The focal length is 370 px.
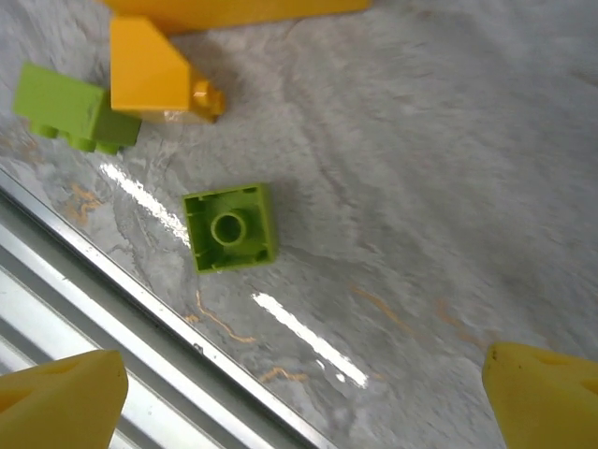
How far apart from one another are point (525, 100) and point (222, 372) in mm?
183

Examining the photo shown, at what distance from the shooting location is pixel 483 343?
0.537ft

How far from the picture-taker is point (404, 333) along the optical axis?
0.166 metres

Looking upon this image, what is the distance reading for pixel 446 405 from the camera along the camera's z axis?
0.169 meters

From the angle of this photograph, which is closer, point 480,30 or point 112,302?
point 480,30

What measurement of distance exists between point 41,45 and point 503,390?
0.214 meters

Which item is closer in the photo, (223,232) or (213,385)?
(223,232)

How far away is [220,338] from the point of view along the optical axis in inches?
6.76

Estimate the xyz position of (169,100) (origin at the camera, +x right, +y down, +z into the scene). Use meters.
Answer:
(-0.046, -0.044, 0.129)

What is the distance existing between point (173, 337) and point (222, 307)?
0.031m

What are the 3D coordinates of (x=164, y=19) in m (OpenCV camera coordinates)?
(-0.051, -0.078, 0.138)

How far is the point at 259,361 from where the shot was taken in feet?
0.564

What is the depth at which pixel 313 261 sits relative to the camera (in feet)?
0.539

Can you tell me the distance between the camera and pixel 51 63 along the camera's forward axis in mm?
161

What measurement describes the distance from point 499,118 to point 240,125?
0.360ft

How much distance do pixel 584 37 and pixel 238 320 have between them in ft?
0.620

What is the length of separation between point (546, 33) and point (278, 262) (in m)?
0.147

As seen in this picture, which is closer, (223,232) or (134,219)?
(223,232)

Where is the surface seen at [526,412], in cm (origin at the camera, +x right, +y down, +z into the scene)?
(4.9, 4.0, 7.7)

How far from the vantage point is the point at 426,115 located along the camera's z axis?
15.4 centimetres

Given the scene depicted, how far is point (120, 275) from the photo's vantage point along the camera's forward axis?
0.172 m
